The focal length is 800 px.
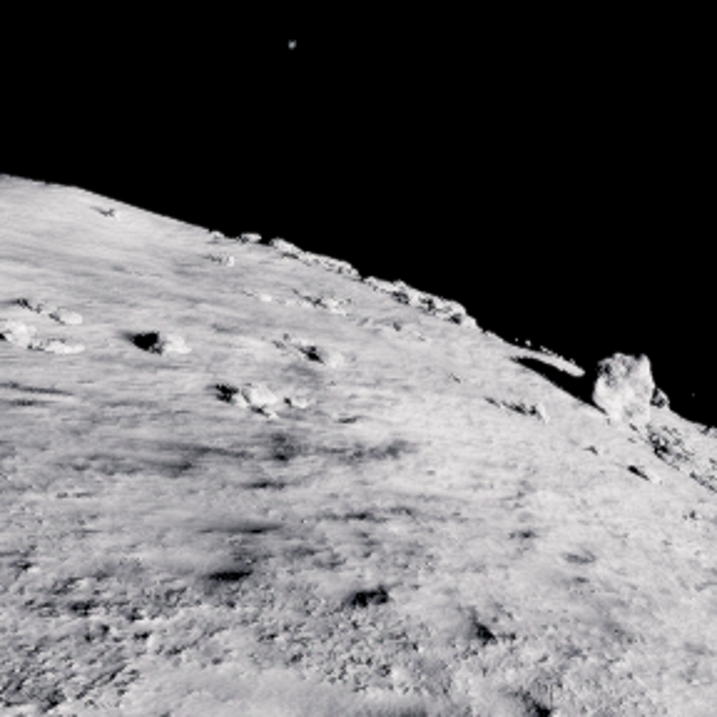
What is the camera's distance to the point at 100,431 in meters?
12.0

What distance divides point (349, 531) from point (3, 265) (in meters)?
16.5

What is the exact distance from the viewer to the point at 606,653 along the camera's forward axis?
7.12 meters

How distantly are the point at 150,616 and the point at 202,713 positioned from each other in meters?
1.34

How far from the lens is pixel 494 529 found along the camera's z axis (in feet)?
38.8

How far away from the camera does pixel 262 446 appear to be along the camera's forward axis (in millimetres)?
13654

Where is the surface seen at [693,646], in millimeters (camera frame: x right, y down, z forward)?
(3809, 3304, 8302)

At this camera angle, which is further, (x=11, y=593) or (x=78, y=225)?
(x=78, y=225)

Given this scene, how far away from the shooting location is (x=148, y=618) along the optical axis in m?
5.70

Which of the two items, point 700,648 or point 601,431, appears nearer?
point 700,648

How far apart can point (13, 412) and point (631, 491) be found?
15965 millimetres

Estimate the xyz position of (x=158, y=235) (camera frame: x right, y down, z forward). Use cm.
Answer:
(-922, -572, 4235)

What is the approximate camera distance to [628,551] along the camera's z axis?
13.4 m

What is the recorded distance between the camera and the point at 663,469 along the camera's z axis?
27745 millimetres

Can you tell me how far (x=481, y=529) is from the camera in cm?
1156

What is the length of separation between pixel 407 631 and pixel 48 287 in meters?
17.5

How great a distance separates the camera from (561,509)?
1570cm

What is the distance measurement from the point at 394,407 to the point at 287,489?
33.7 feet

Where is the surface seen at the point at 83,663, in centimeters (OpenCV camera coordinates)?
(-154, 179, 490)

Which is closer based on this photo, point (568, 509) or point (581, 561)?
point (581, 561)

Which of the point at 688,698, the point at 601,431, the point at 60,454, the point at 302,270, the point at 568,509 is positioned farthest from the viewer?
the point at 302,270

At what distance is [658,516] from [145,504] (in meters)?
15.1

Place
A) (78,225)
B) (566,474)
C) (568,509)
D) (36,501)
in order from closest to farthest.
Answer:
(36,501), (568,509), (566,474), (78,225)
